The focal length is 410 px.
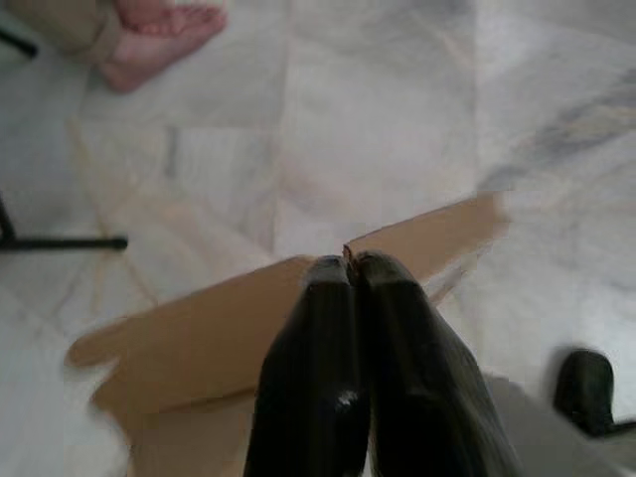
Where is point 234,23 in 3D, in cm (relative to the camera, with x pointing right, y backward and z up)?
(-16.5, -75.8, 41.2)

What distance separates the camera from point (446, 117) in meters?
0.678

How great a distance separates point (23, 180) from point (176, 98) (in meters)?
0.375

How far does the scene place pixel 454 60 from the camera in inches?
27.35

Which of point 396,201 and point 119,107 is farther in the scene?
point 119,107

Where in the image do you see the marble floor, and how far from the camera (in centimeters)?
(378, 110), 69.0 centimeters

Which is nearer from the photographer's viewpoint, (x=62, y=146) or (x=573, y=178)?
(x=573, y=178)

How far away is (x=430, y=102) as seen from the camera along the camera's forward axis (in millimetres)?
684

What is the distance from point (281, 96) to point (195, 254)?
12.40 inches

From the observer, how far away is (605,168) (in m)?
0.648

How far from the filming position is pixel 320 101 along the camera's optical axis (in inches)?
27.69

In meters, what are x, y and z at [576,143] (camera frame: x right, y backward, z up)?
(0.417, -0.657, 0.160)

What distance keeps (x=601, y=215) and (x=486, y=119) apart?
235 mm

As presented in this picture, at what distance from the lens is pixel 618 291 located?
616 millimetres

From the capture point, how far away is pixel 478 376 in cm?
6.4

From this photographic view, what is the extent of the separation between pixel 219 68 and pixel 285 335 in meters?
0.783

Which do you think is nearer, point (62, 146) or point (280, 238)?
point (280, 238)

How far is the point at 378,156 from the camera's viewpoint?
2.226ft
